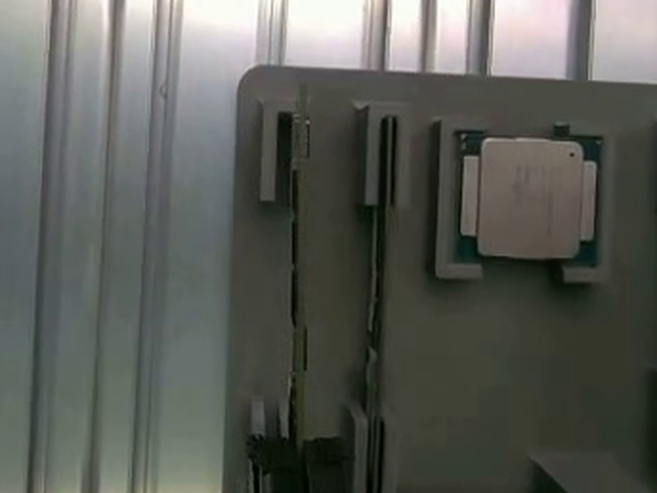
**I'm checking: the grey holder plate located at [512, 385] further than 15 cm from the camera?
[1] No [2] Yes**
2

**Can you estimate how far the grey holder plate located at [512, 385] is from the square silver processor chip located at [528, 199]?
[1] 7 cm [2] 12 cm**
1

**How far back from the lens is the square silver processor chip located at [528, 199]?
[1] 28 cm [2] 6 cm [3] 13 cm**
1

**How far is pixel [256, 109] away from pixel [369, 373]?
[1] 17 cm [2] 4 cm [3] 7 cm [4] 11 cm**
4

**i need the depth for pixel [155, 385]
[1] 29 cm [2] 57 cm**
1

